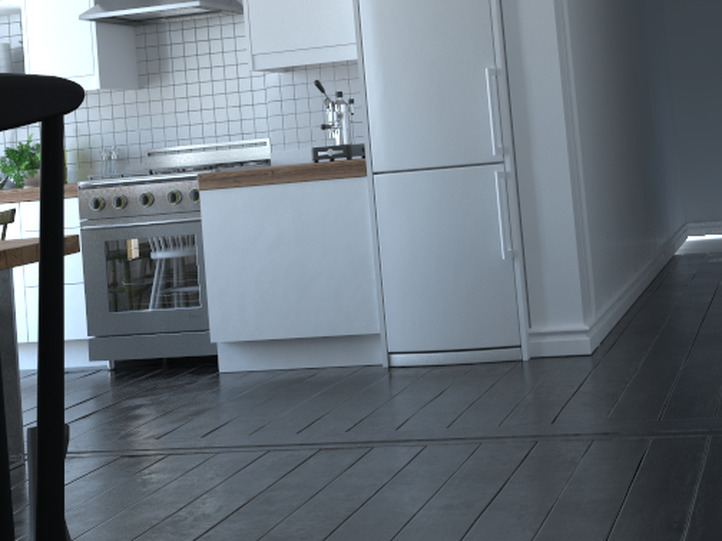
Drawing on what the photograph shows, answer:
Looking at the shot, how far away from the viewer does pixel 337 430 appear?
14.4ft

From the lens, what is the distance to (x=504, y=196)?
522cm

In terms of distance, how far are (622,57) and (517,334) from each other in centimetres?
243

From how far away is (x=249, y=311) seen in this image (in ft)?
18.6

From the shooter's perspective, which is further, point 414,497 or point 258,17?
point 258,17

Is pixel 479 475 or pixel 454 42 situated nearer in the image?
pixel 479 475

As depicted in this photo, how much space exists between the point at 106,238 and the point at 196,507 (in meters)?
2.64

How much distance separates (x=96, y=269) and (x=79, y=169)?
927mm

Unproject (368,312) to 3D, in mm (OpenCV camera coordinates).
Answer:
(37, 173, 5477)

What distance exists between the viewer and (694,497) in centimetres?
319

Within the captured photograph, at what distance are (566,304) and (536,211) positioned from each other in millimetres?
402

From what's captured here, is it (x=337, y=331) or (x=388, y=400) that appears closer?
(x=388, y=400)

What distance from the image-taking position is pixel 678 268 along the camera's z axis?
7.82 metres

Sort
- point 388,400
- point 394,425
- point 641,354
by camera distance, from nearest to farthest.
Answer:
point 394,425 → point 388,400 → point 641,354

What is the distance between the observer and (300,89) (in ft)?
20.4

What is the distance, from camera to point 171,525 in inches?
138

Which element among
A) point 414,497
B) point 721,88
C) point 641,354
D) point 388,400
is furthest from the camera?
point 721,88

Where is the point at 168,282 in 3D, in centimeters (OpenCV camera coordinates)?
(-87, 4, 598)

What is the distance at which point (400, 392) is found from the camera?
4891 millimetres

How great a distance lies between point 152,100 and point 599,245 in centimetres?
246

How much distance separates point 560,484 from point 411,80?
230cm

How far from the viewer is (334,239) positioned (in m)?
5.49

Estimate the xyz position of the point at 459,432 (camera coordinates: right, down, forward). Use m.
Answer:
(0.31, 0.51, 4.12)
